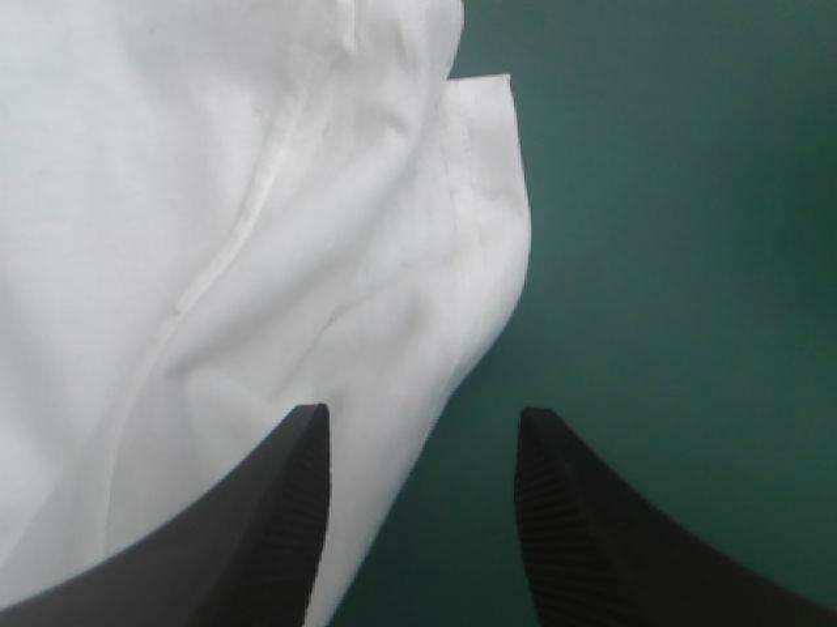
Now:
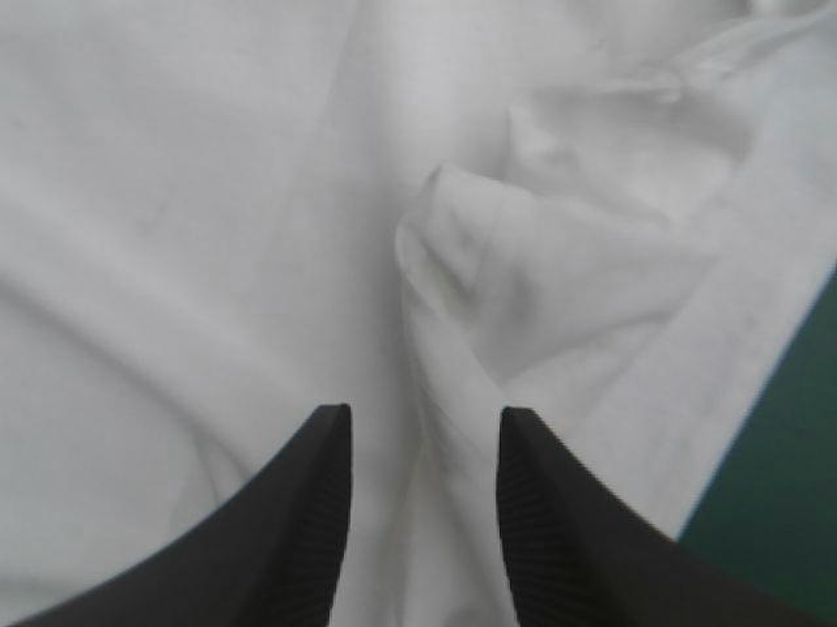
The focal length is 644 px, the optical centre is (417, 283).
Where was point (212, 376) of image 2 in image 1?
out of view
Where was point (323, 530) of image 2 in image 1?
on the gripper
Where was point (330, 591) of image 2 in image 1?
on the gripper
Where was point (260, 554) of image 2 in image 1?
on the gripper
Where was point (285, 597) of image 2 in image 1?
on the gripper
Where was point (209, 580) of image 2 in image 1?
on the gripper
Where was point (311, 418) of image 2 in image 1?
on the gripper
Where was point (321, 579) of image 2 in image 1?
on the gripper
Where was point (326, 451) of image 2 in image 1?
on the gripper
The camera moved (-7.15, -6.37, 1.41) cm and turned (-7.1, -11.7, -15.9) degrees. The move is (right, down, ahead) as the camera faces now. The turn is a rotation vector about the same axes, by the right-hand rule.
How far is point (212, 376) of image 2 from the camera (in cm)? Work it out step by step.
Same point in image 1: out of view, so can't triangulate
Estimated depth ~ 19.2 cm
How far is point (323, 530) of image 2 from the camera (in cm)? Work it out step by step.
Same point in image 1: it moves with the camera, so can't triangulate
Estimated depth ~ 9.6 cm
